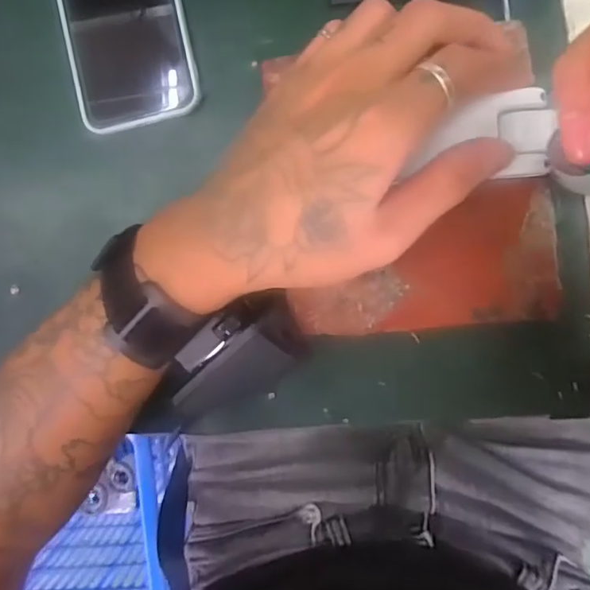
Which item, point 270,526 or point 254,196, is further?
point 270,526

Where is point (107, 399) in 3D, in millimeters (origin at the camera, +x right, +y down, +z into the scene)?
(-87, 47, 250)

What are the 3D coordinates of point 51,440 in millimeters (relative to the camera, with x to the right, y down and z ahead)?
(-115, 67, 253)

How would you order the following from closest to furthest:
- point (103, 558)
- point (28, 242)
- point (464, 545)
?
point (28, 242) → point (464, 545) → point (103, 558)

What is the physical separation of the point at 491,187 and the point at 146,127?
0.193m

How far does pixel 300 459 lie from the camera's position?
46.0cm

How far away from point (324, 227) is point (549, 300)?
0.415 feet

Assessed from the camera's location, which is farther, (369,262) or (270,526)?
(270,526)

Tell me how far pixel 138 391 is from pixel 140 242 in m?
0.072

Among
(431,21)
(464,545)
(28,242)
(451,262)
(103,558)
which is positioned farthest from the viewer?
(103,558)

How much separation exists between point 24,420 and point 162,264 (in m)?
0.101

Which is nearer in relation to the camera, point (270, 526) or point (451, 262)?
point (451, 262)

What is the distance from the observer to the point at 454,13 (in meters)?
0.216

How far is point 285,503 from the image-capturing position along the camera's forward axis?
454mm

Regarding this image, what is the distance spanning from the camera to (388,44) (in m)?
0.210

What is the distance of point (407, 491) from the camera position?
16.83 inches

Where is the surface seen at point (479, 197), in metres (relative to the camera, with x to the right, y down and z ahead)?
(0.090, -0.049, 0.266)

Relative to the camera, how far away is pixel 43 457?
0.837 feet

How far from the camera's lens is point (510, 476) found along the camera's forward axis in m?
0.464

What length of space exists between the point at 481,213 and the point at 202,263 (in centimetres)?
14.0

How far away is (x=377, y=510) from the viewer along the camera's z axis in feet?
1.440

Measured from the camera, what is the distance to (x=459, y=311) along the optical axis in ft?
0.890

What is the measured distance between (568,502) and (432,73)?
397mm
